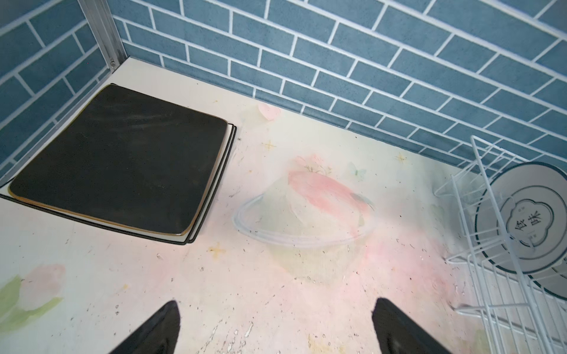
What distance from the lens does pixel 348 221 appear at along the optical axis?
1.194 feet

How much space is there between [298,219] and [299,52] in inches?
12.20

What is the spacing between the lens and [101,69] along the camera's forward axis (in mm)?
435

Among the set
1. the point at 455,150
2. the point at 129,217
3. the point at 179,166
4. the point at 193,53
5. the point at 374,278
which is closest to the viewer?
the point at 129,217

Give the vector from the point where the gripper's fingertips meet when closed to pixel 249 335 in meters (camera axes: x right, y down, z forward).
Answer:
(-0.032, 0.116, 0.157)

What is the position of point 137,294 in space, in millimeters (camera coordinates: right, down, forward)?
(-169, 115, 243)

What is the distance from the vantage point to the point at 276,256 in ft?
1.00

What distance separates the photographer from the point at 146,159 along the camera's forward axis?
0.28m

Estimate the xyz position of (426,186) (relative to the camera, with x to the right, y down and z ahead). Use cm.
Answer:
(34.8, -1.4, 45.8)

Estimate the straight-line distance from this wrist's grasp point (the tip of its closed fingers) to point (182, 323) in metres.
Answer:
0.21

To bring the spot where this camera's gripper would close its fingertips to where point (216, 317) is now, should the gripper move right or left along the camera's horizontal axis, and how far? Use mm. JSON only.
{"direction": "left", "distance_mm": 75}

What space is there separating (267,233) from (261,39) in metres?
0.35

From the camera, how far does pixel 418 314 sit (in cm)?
31.6

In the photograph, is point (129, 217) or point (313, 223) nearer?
point (129, 217)

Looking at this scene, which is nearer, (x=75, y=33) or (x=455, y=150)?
(x=75, y=33)

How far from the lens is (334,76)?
16.52 inches

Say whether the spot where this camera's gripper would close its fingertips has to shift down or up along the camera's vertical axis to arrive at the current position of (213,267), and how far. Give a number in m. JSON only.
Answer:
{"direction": "down", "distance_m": 0.045}

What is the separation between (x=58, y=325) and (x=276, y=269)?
253 millimetres

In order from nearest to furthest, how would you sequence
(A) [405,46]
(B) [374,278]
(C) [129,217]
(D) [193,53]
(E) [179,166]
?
(C) [129,217]
(E) [179,166]
(B) [374,278]
(A) [405,46]
(D) [193,53]

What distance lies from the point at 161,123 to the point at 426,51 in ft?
1.55

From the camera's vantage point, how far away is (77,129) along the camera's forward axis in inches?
10.86

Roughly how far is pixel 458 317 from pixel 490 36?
437mm

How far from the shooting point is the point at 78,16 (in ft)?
1.22

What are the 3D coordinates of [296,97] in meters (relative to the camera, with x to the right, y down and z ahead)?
(0.048, -0.213, 0.472)

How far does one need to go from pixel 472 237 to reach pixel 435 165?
0.17 metres

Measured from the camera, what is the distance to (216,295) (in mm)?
262

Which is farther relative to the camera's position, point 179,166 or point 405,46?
point 405,46
